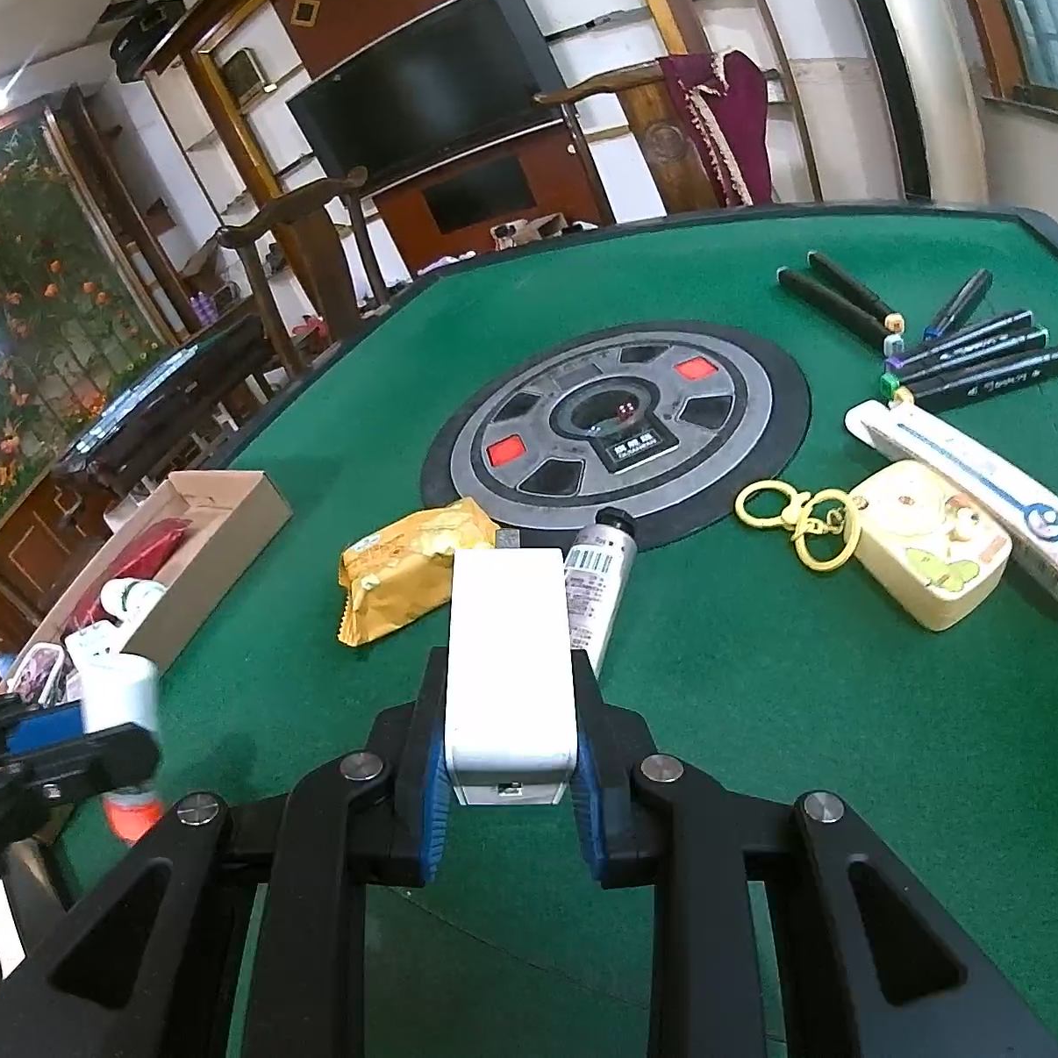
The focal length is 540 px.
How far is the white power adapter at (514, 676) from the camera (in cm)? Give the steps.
Actual size ≈ 2.3 cm
Opposite edges: (447, 676), (572, 676)
Size in the image = 572 − 447 = 125 px
Depth = focal length × actual size / size in the image = 540 × 2.3 / 125 = 9.9 cm
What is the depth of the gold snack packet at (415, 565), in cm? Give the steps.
Actual size ≈ 7.4 cm
Opposite edges: (345, 601), (495, 524)
Size in the image = √((495 − 345)² + (601 − 524)²) = 169 px
Depth = focal length × actual size / size in the image = 540 × 7.4 / 169 = 23.6 cm
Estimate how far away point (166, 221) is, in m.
2.660
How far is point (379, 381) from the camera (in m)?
0.498
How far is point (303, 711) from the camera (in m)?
0.221
